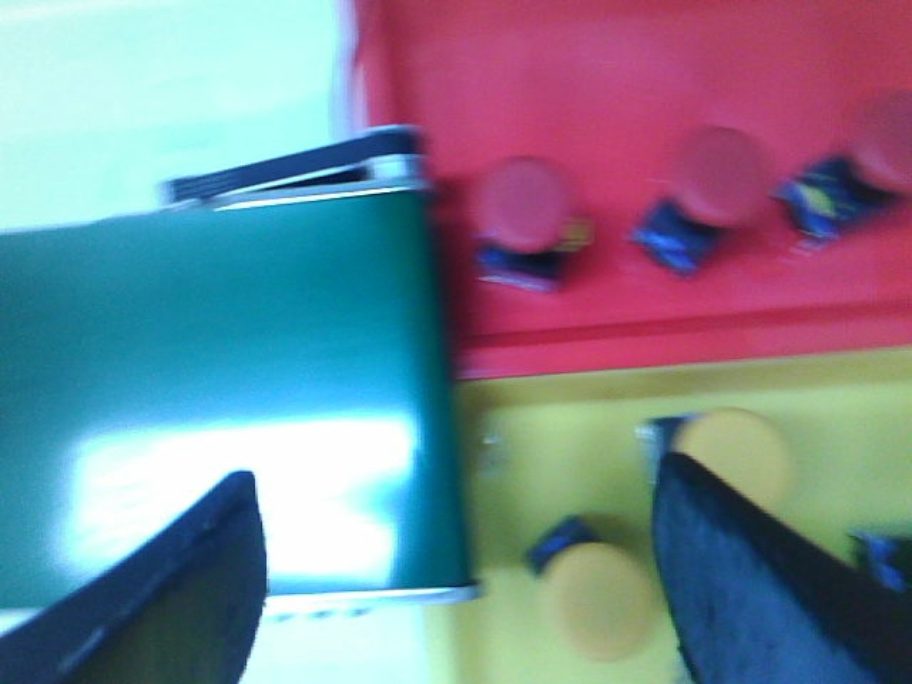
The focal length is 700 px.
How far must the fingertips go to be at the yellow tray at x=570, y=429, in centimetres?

approximately 21.2 cm

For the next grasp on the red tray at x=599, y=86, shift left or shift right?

right

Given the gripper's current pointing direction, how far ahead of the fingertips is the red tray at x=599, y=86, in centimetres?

approximately 27.2 cm

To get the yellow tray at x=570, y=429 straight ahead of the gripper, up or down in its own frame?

down

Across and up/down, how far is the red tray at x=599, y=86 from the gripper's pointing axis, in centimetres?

right: 7.3 cm / up: 6.0 cm

